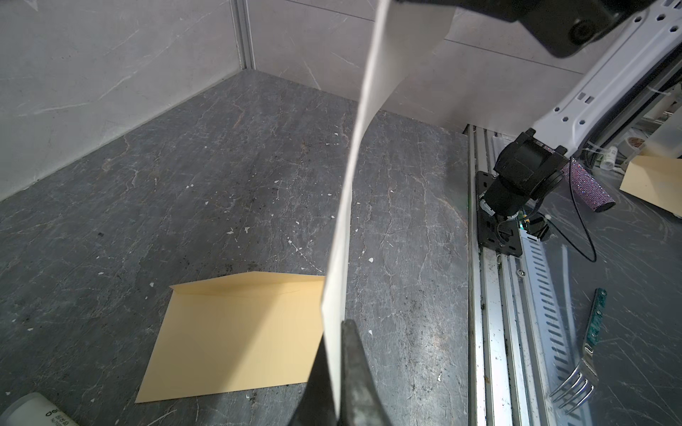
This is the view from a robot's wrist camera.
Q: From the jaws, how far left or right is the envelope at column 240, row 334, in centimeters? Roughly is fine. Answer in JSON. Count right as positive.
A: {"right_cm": -12}
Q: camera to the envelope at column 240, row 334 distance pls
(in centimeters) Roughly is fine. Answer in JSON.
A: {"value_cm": 29}
